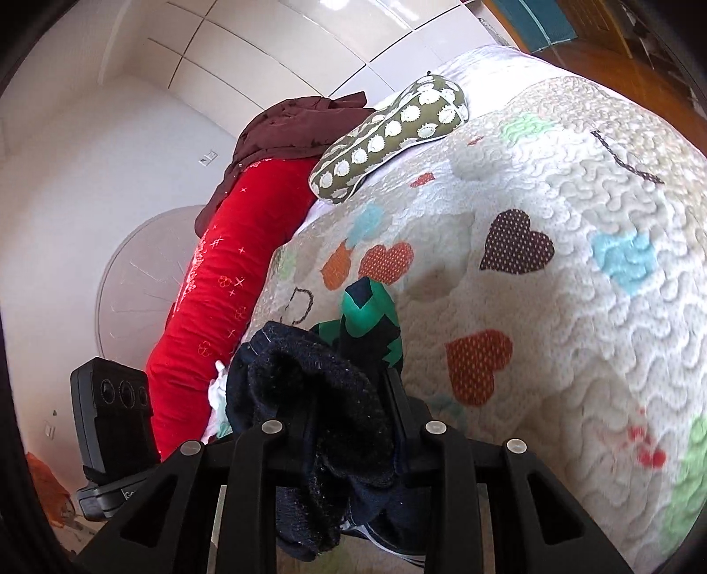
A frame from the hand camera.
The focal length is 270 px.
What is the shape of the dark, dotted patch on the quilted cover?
A heart
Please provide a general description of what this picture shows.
The picture shows a gripper with dark fabric between its jaws, in front of a bed with a patterned quilted cover, a green and white pillow, and red and maroon bedding beside a pale wall.
hey which is further back, the spot at pixel (x=416, y=136) or the spot at pixel (x=120, y=227)
spot at pixel (x=120, y=227)
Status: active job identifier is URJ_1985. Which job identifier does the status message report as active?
URJ_1985
What's the distance to the spot at pixel (x=569, y=271) from the camera position in centimeters? Digits only.
15.5
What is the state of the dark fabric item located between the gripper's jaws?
The dark fabric item is bunched up.
From the camera, how far is the spot at pixel (x=212, y=274) in centimeters? Digits only.
61.0
